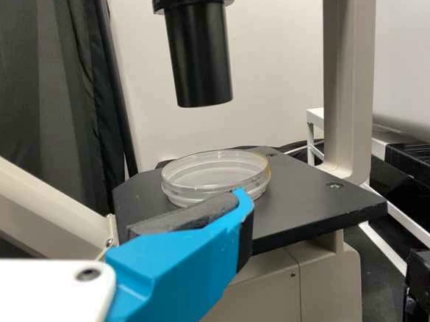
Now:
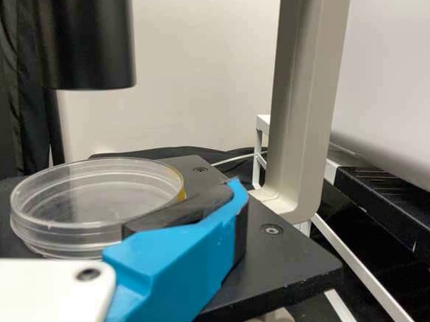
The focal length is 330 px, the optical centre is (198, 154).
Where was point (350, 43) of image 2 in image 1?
[384, 40]
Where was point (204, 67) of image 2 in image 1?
[251, 72]
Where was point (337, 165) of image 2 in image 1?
[386, 143]
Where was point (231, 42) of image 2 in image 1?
[274, 46]
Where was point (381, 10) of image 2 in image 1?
[405, 12]
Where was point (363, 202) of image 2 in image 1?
[409, 170]
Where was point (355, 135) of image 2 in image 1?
[397, 115]
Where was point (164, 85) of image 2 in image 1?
hidden
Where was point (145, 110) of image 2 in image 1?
[201, 118]
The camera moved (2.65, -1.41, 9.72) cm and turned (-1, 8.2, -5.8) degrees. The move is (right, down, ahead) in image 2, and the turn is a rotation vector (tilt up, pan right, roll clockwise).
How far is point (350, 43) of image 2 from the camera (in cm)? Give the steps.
Match in image 1: (384, 40)
Lens distortion: small
Without the rotation = (384, 40) rotated by (1, -8.2, 5.8) degrees = (337, 57)
Parallax in y = 57 - 43 = 14 px
Pixels from centre = 57 - 154 = -97 px
Depth = (focal length × move down - pixels from centre × move ahead) / parallax = (330 × (-1.41) - (-97) × 9.72) / 14 = (-465.3 - (-942.84)) / 14 = 477.54 / 14 = 34.1 cm
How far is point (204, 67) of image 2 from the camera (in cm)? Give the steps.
Match in image 1: (251, 72)
Lens distortion: small
Without the rotation = (251, 72) rotated by (1, -8.2, 5.8) degrees = (212, 70)
Parallax in x = 212 - 204 = 8 px, too small to triangulate
Depth by eye ≈ 99.6 cm
